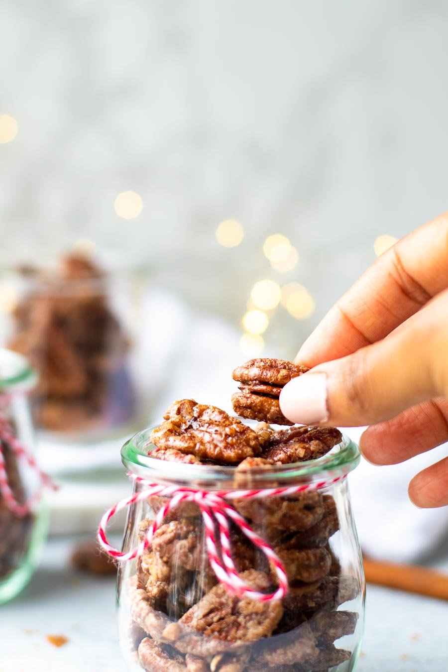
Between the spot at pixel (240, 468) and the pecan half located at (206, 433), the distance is 0.020 m.
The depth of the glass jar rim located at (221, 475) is 0.312 m.
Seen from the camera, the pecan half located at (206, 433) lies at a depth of 0.329 m.
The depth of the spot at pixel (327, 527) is 0.328 m.
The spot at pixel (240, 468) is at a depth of 0.313 m.
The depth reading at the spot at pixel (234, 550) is 0.317 m.
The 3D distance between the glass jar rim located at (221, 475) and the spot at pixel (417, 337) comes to 0.068 m.
